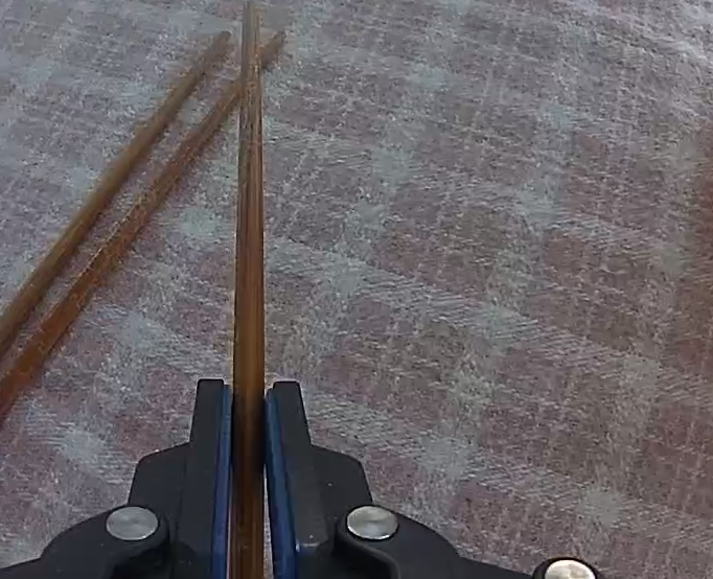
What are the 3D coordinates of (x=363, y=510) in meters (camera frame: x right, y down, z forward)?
(0.002, 0.030, 0.084)

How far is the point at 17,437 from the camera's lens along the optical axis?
6.88 inches

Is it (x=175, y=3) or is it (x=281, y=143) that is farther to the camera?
(x=175, y=3)

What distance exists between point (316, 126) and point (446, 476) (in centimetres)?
11.8

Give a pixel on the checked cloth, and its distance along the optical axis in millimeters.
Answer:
(439, 24), 224 millimeters

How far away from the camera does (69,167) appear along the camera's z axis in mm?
208

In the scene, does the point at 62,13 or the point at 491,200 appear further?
the point at 62,13

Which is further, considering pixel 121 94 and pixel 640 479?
pixel 121 94

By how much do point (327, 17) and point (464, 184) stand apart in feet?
0.282

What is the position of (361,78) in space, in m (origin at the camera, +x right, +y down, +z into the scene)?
(0.003, -0.073, 0.216)

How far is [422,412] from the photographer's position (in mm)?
176

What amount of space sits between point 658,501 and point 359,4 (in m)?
0.199

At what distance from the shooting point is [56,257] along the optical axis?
190 mm

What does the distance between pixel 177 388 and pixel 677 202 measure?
170mm

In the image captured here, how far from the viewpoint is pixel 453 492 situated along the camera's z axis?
168 millimetres

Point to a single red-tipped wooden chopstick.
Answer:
(249, 183)

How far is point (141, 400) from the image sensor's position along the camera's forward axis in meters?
0.179

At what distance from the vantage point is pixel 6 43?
0.232m

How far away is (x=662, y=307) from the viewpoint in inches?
7.24
